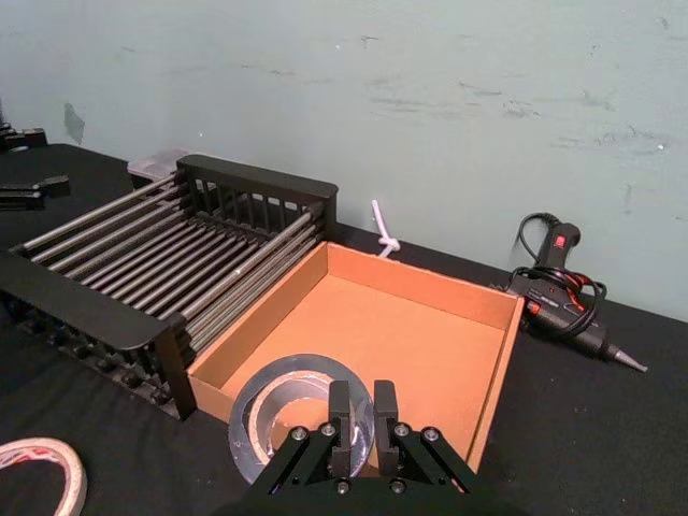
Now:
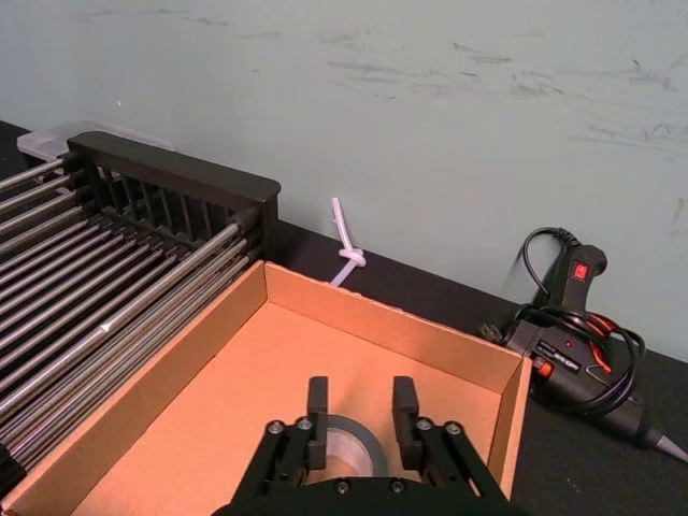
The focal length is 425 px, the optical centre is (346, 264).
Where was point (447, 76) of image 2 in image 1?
[457, 106]
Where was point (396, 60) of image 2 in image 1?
[420, 96]
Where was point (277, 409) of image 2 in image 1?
[343, 339]
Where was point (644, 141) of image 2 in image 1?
[597, 145]
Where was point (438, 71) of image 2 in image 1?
[450, 102]
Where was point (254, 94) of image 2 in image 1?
[313, 123]
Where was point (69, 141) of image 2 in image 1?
[178, 161]
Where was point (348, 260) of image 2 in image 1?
[386, 245]
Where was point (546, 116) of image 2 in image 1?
[528, 131]
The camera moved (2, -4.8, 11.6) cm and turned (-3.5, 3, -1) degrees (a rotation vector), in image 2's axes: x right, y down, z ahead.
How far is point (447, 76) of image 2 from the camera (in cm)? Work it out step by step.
Match in image 1: (457, 106)
Lens distortion: small
With the camera's turn undone = (457, 106) rotated by (3.5, -3, 1) degrees = (439, 80)
Disparity in x = 439 - 447 = -8 px, too small to triangulate
Estimated depth ≈ 29.4 cm
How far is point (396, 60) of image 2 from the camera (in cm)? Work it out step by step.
Match in image 1: (420, 96)
Lens distortion: small
With the camera's turn undone = (420, 96) rotated by (3.5, -3, 1) degrees = (402, 68)
Disparity in y = 68 - 60 = 8 px, too small to triangulate
Estimated depth ≈ 30.5 cm
